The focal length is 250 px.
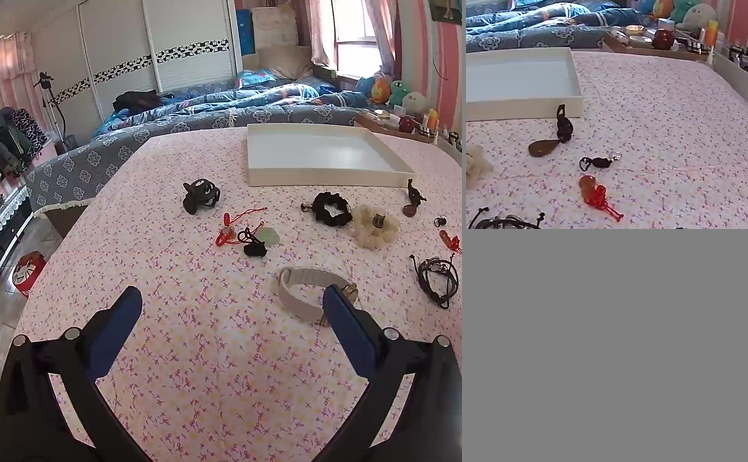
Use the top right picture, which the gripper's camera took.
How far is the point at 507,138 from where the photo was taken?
307mm

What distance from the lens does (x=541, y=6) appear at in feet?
7.21

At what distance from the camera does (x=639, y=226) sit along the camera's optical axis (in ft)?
0.71

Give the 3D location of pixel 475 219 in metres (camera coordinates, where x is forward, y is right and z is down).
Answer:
(0.190, -0.118, 0.093)

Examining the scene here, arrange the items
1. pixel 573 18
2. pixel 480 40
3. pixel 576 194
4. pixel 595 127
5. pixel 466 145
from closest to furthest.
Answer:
pixel 576 194, pixel 466 145, pixel 595 127, pixel 480 40, pixel 573 18

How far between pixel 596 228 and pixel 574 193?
47 mm

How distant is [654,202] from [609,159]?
79 millimetres

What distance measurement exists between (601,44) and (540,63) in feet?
1.54

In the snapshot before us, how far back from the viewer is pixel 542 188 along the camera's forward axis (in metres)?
0.24

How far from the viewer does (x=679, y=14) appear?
1259 millimetres

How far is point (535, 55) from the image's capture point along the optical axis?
53.7 cm

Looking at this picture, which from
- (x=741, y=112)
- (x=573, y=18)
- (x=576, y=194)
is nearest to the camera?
(x=576, y=194)

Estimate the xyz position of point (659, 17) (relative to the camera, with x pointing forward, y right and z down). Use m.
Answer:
(1.410, 0.326, -0.585)

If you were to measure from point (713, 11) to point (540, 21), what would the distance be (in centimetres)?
99.3

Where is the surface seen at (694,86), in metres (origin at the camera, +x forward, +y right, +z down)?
(0.528, 0.192, -0.065)

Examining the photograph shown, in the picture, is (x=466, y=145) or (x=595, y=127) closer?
(x=466, y=145)

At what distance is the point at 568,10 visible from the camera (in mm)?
1546

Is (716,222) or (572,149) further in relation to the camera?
(572,149)

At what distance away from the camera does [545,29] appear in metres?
0.94

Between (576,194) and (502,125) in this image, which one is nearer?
(576,194)

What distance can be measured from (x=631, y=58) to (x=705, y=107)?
24.5 cm

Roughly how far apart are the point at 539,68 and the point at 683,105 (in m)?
0.30

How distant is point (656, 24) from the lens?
1.40 metres
